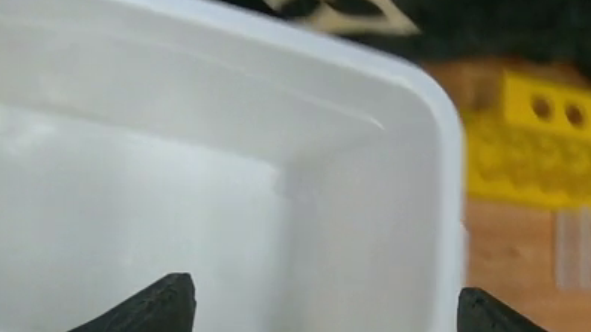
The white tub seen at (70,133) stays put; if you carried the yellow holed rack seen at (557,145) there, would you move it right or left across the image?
left
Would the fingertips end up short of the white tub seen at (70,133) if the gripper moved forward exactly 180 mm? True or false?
true
